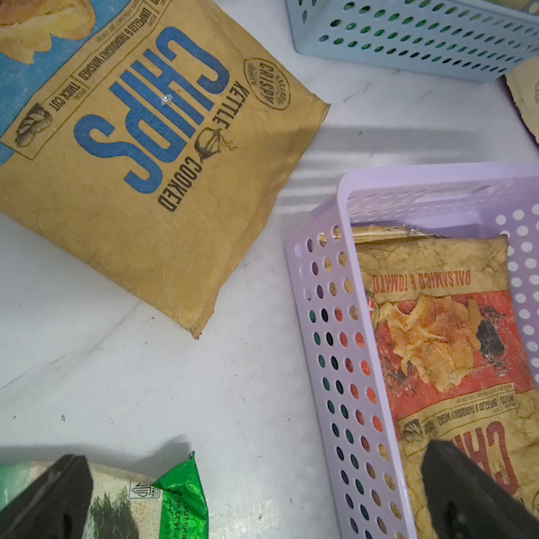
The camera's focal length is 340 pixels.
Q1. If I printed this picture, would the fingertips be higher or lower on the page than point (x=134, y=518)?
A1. The fingertips are higher in the picture.

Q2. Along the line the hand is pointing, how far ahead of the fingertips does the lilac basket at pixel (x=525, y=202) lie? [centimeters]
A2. Around 23.7 cm to go.

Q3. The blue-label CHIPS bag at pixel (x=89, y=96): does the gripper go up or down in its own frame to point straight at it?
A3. It's up.

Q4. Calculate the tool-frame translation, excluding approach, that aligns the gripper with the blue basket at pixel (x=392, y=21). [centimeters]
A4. The gripper should go 12.1 cm right and 13.6 cm up.

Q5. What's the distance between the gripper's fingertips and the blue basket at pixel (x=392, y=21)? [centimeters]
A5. Roughly 31.3 cm.

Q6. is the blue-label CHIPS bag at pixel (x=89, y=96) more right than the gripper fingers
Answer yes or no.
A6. No

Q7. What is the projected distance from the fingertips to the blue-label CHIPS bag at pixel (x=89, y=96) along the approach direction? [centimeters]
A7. Roughly 15.8 cm ahead of the tips.

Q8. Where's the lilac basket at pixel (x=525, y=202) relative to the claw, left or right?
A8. Right, judging by the image.

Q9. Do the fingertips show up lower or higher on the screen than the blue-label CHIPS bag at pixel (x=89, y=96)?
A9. In the image, the fingertips appear lower than the blue-label CHIPS bag at pixel (x=89, y=96).

